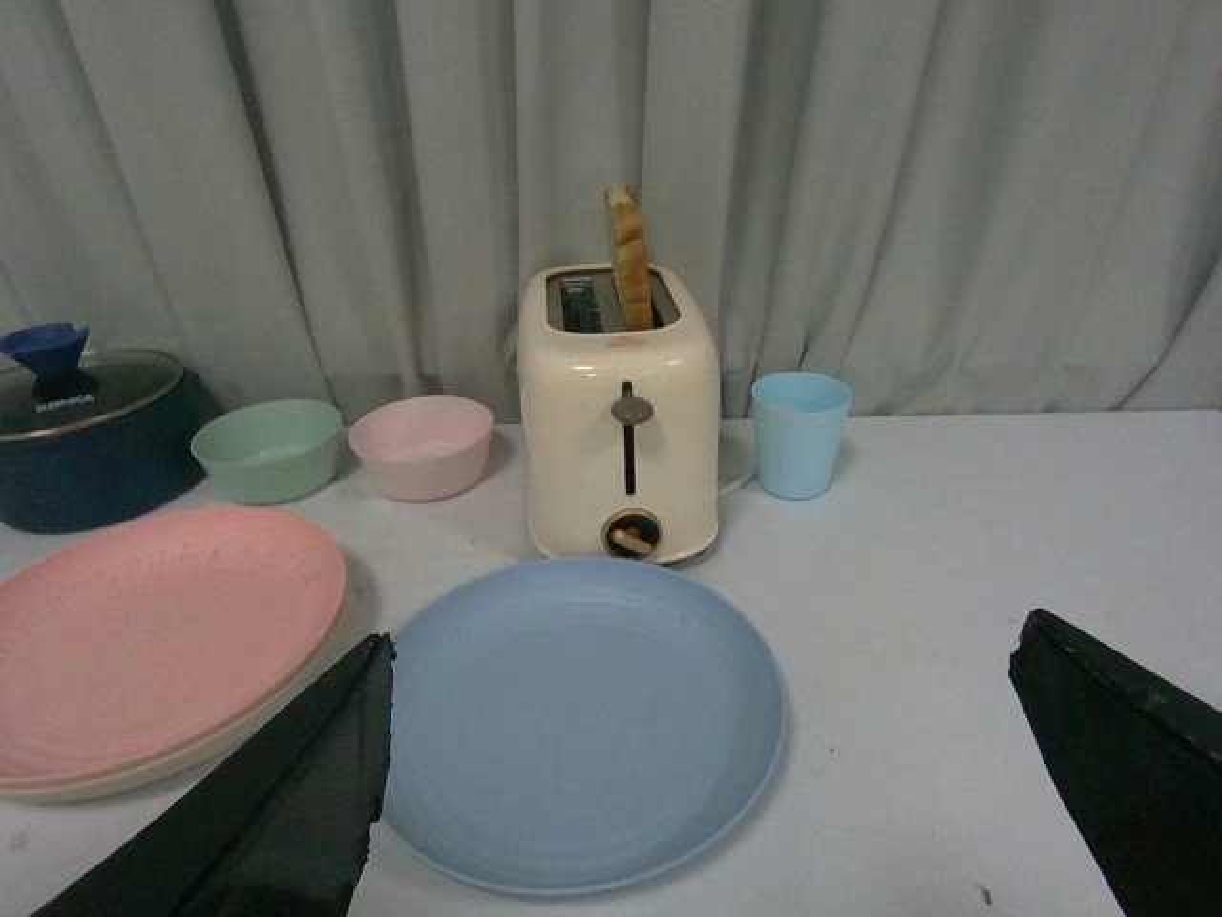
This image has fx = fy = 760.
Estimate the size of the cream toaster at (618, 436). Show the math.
True size ~ 17.1 cm
Opposite edges: (618, 304), (618, 554)
Size in the image = 554 - 304 = 250 px
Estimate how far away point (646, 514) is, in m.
0.489
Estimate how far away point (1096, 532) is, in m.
0.558
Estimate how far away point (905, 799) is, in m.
0.370
